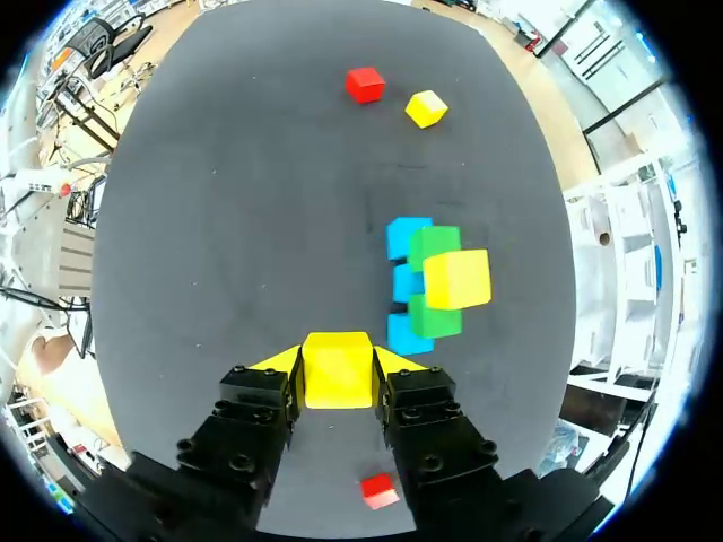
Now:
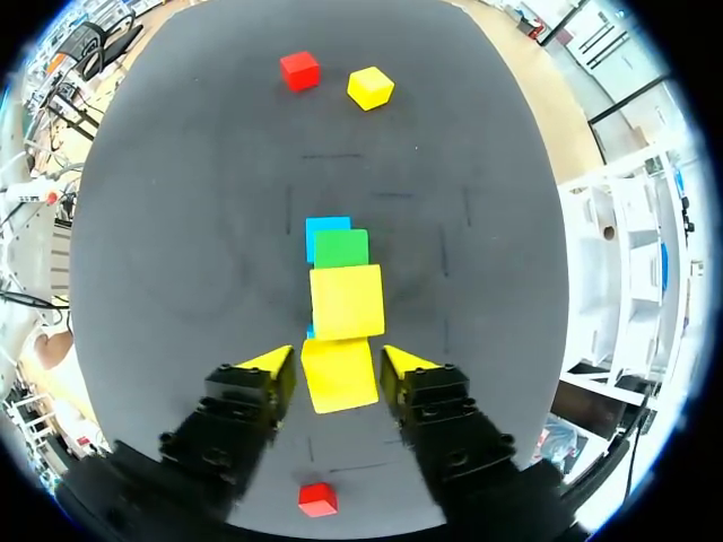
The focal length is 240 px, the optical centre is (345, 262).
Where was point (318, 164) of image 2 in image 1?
[387, 171]
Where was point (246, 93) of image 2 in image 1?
[311, 97]
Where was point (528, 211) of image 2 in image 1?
[541, 220]
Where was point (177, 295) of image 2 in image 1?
[247, 287]
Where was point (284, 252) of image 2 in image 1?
[363, 246]
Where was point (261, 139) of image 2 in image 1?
[333, 143]
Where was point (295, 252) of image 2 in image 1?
[373, 247]
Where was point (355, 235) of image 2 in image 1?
[446, 231]
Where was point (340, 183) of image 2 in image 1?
[407, 190]
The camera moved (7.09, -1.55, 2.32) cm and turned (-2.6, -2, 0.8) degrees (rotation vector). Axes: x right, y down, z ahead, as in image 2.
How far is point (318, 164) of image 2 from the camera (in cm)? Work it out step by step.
In image 1: (387, 171)
Lens distortion: too large to triangulate
Estimated depth ≈ 19.2 cm
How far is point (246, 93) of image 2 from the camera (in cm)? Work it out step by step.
In image 1: (311, 97)
Lens distortion: too large to triangulate
Estimated depth ≈ 18.9 cm
